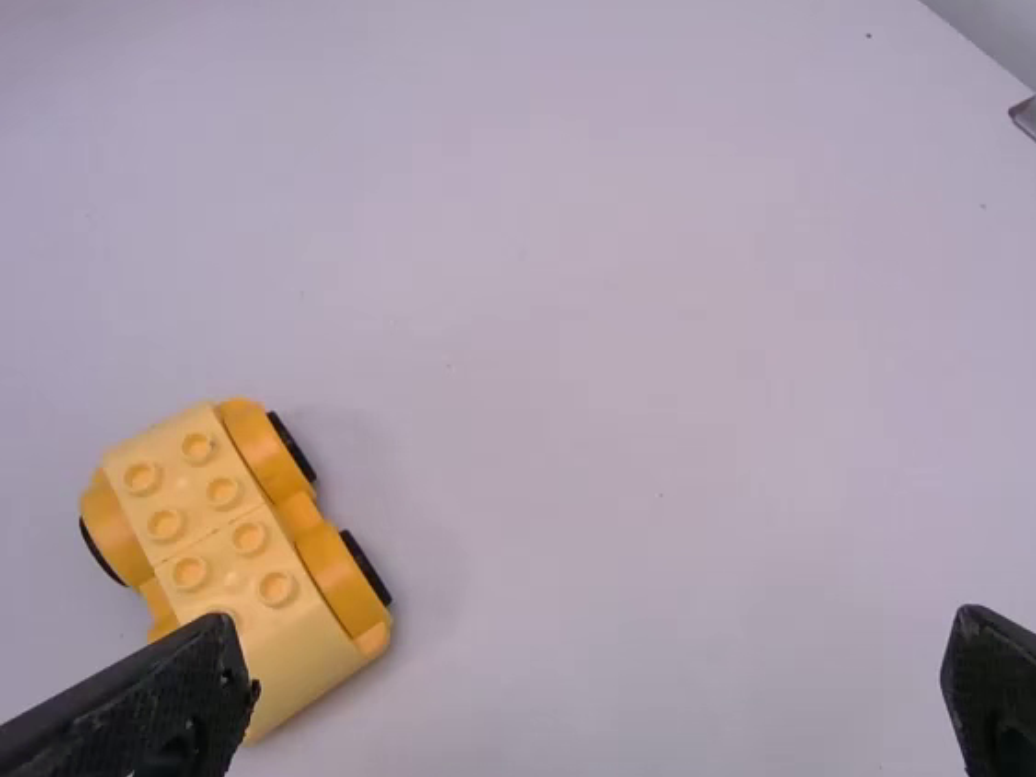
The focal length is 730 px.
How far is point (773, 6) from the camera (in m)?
0.392
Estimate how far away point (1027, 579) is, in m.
0.250
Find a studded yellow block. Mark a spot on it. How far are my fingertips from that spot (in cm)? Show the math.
Where the fingertips would meet: pixel (596, 652), depth ~ 9.5 cm
Studded yellow block: pixel (203, 518), depth ~ 19.1 cm
Forward = object depth - fingertip depth = 19.1 - 9.5 = 9.6 cm
Right of the fingertips ~ -10.4 cm
Down from the fingertips ~ 0.0 cm
Straight-line distance = sqrt(forward**2 + right**2 + down**2) = sqrt(9.6**2 + (-10.4)**2 + 0.0**2) = 14.2 cm
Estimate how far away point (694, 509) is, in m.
0.249
